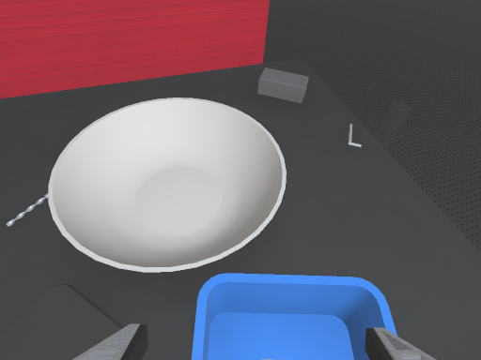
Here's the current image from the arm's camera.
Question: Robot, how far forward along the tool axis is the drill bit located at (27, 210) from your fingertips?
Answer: Approximately 15.7 cm

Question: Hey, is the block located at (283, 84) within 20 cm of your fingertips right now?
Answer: No

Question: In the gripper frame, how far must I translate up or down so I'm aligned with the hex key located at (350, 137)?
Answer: Up 5.5 cm

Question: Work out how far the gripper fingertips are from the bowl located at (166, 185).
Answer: Approximately 20.0 cm

